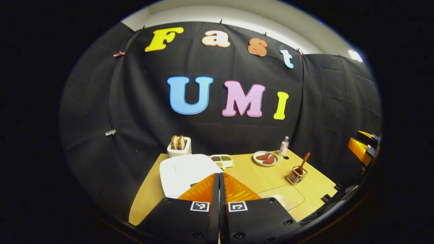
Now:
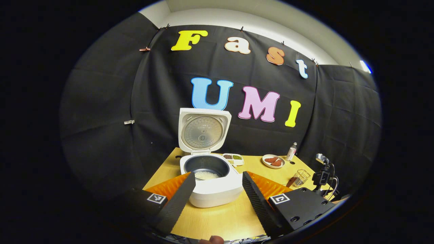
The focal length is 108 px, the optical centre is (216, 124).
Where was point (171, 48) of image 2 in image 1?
[145, 50]
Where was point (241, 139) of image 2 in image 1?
[228, 138]
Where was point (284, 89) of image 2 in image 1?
[269, 81]
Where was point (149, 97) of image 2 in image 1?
[126, 103]
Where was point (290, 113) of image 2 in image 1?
[278, 105]
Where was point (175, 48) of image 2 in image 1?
[149, 48]
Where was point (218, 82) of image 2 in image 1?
[196, 79]
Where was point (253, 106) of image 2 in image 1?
[238, 102]
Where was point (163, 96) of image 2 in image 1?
[141, 101]
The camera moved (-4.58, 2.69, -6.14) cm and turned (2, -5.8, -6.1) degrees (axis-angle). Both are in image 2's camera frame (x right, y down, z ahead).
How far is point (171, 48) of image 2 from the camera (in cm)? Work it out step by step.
In image 1: (145, 50)
Lens distortion: too large to triangulate
Depth by eye: about 64.3 cm
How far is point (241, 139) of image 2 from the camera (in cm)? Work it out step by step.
In image 1: (228, 138)
Lens distortion: small
With the camera's turn undone = (228, 138) rotated by (-2, 5.8, 6.1) degrees = (238, 144)
Shift in y = 144 - 139 = 5 px, too small to triangulate
Depth by eye: about 91.2 cm
